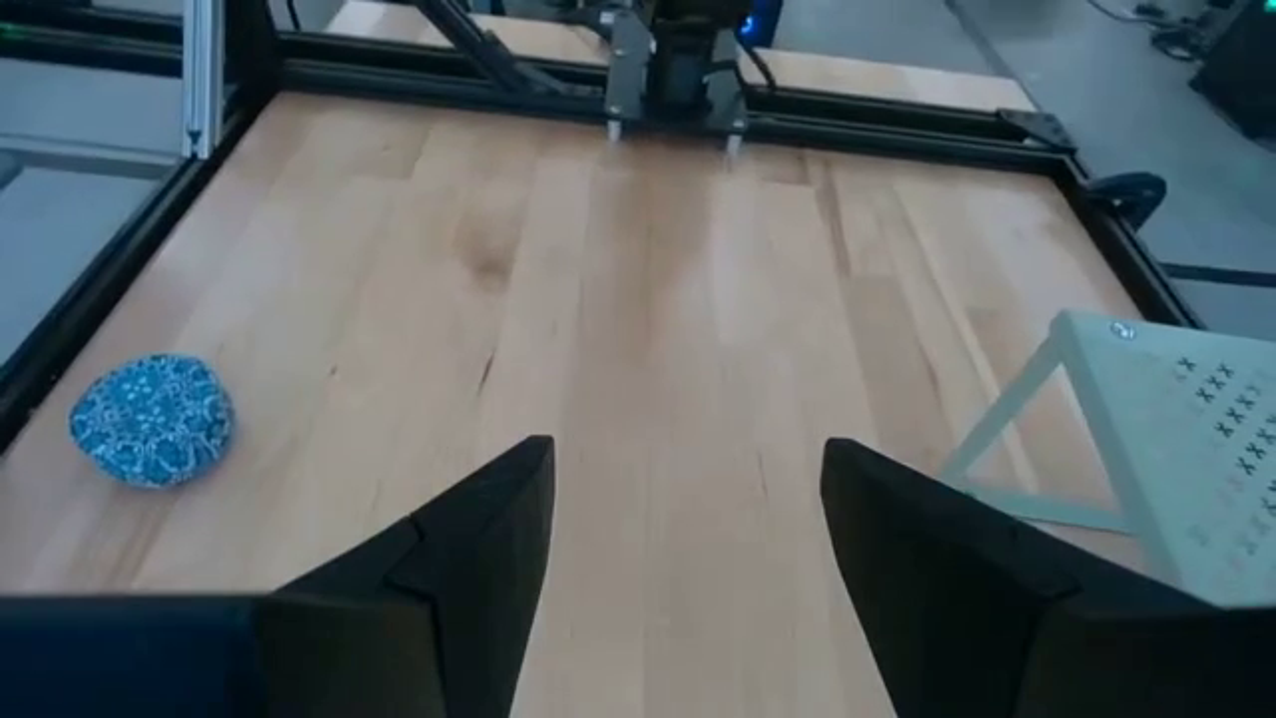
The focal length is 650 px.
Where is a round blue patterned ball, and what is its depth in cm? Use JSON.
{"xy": [152, 415], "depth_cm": 30.3}
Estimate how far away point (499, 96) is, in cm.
56.2
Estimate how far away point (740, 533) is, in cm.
34.1
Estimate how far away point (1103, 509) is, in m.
0.374
